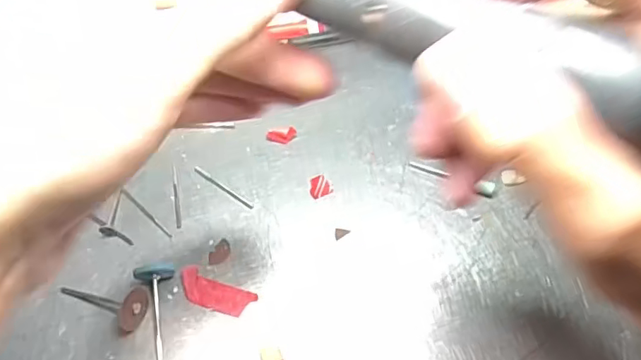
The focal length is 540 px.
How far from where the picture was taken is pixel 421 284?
269 millimetres

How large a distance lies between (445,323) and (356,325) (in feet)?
0.140

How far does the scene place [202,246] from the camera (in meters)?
0.281

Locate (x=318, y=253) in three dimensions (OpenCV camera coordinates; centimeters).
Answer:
(-0.1, 3.8, 28.1)

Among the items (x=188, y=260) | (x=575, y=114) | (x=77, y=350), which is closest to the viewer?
(x=575, y=114)

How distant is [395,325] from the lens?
0.854ft

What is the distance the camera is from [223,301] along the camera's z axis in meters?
0.264

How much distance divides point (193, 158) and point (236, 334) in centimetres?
11.0

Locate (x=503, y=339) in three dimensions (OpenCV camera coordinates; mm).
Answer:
(87, 76, 256)

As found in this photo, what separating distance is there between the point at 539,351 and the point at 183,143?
0.224 metres

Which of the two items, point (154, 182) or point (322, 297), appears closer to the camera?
point (322, 297)

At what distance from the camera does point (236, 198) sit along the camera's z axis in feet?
0.983

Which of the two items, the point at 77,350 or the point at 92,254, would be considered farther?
the point at 92,254

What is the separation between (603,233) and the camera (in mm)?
121

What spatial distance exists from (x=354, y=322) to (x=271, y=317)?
4.1 centimetres

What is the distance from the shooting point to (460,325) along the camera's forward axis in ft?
0.848

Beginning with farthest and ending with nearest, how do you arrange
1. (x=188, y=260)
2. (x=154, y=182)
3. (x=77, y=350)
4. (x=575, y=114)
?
(x=154, y=182), (x=188, y=260), (x=77, y=350), (x=575, y=114)

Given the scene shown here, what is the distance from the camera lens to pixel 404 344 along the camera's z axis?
255 millimetres

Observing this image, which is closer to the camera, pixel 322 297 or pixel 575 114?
pixel 575 114

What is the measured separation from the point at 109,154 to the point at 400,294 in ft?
0.569

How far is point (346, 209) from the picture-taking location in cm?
29.5

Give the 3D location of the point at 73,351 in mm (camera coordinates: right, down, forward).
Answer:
(-114, 80, 249)

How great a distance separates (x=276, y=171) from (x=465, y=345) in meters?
0.138
